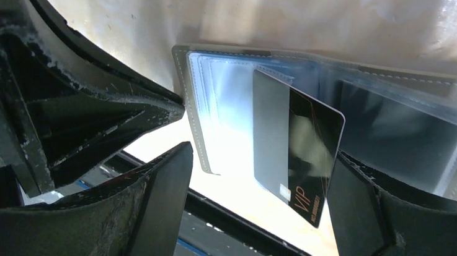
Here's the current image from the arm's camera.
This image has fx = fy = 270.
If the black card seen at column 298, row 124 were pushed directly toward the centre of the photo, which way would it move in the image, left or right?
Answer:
Left.
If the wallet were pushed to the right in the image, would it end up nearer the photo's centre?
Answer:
No.
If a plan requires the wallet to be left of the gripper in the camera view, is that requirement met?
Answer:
No.
